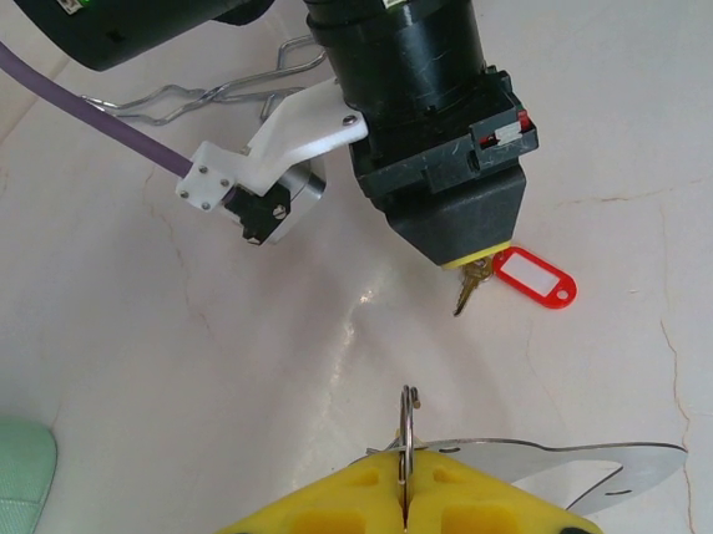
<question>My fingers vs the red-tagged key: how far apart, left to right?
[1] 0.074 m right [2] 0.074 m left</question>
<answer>1</answer>
